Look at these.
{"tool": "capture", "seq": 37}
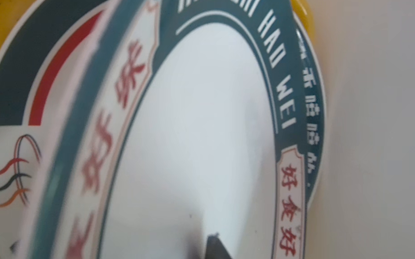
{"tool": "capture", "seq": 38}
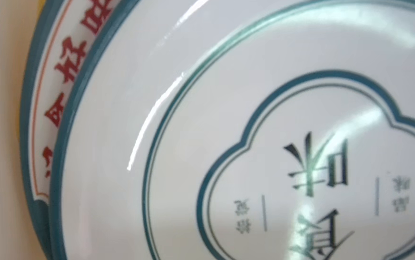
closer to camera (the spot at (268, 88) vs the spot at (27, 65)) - The spot at (27, 65)
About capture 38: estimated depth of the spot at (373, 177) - 5 inches
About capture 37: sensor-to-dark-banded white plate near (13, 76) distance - 4 inches
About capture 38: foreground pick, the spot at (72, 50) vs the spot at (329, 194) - The spot at (72, 50)
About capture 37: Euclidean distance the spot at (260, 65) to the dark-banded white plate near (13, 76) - 4 inches
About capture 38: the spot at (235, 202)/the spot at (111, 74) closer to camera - The spot at (111, 74)
